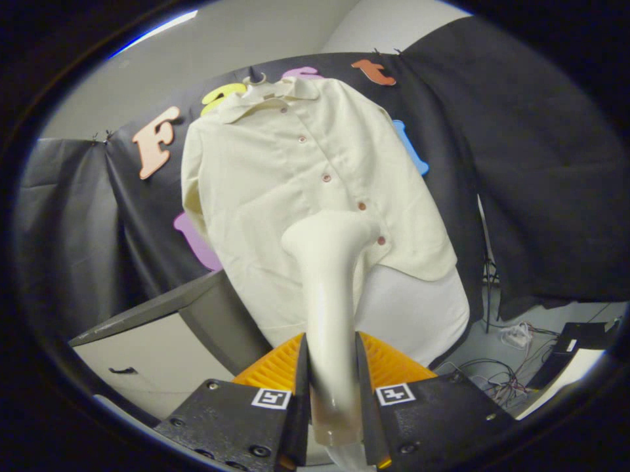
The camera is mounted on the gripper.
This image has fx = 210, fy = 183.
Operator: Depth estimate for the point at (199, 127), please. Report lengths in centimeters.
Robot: ~36.4 cm
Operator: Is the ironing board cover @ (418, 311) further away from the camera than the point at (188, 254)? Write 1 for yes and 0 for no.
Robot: 0
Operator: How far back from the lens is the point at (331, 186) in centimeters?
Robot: ~36.5 cm
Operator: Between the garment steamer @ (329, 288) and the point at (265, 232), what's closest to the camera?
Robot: the garment steamer @ (329, 288)
